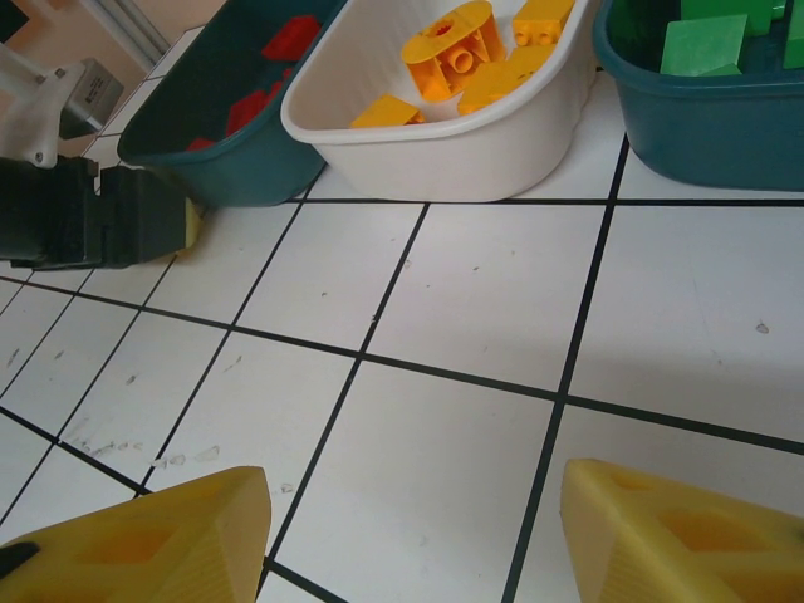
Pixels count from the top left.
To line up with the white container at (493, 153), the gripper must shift right.
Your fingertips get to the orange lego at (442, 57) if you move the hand 23 mm to the right, 74 mm up and 279 mm forward.
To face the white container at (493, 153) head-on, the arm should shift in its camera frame up.
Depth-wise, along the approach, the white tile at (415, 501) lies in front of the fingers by 74 mm.
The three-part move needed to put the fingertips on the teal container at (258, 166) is 92 mm to the left, 13 mm up and 246 mm forward.
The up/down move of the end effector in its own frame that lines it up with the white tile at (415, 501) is 86 mm down.
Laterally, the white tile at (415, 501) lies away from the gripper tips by 3 mm to the right.
